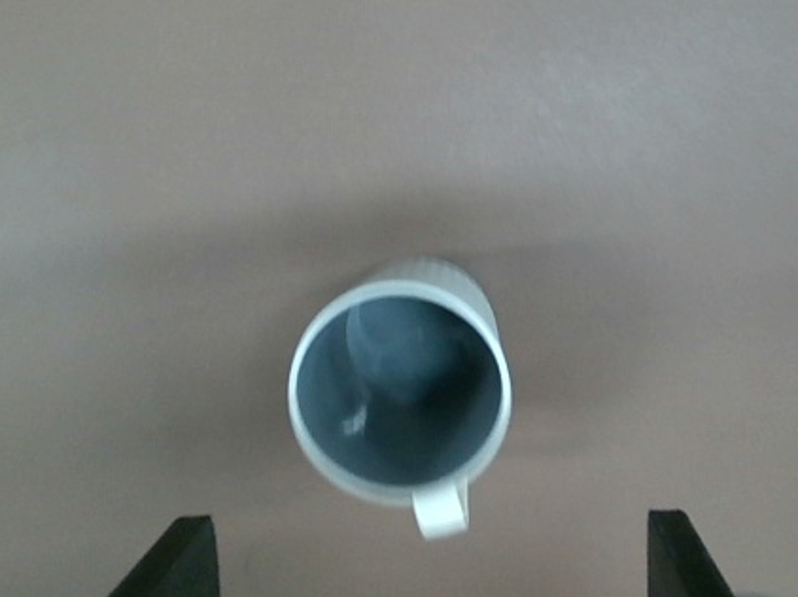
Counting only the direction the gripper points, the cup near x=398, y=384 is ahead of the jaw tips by 19.4 centimetres.
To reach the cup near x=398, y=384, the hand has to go left.
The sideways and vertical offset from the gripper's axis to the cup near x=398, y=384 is 2.8 centimetres to the left and 2.4 centimetres down.
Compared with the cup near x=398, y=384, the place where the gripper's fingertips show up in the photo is lower.
